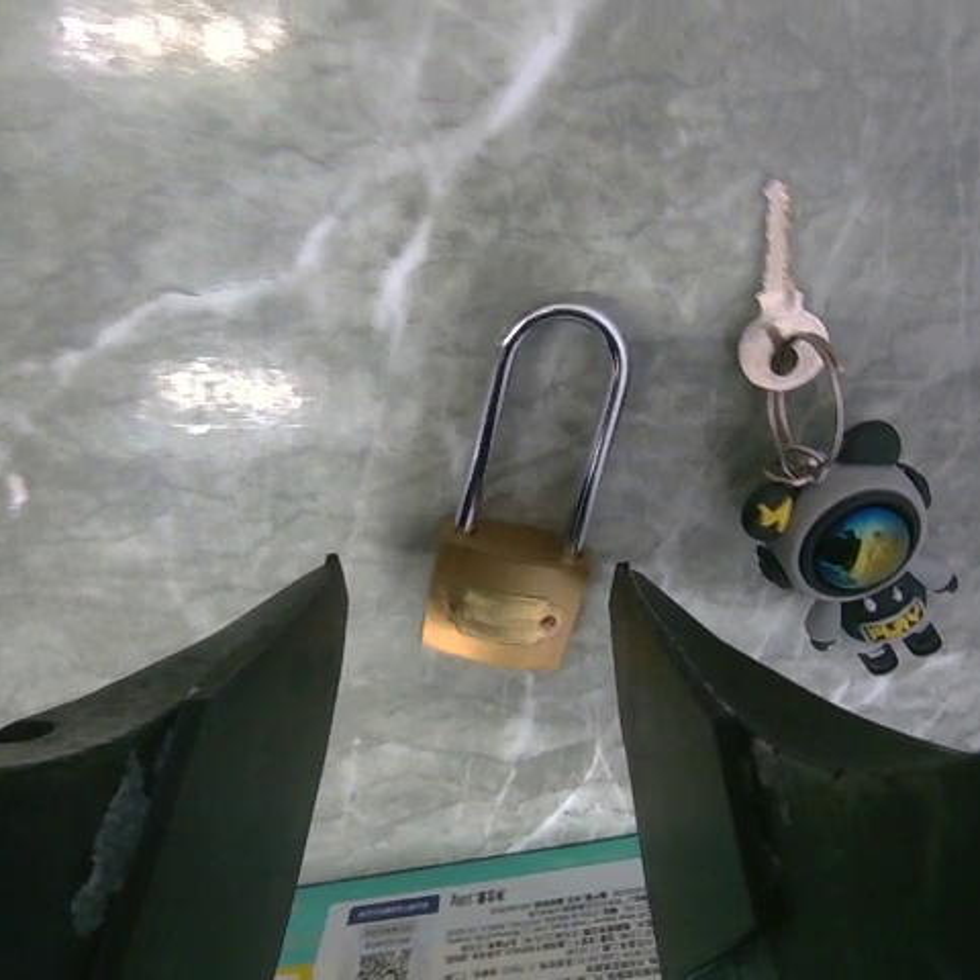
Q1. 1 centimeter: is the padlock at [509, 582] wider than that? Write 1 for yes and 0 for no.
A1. 1

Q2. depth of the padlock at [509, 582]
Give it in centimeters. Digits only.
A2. 15

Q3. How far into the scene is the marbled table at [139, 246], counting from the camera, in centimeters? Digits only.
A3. 14

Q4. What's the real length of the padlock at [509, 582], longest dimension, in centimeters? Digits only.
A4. 7

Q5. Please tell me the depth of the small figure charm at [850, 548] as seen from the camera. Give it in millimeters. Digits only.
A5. 135

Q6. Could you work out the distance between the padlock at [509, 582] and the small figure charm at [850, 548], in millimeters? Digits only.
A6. 61

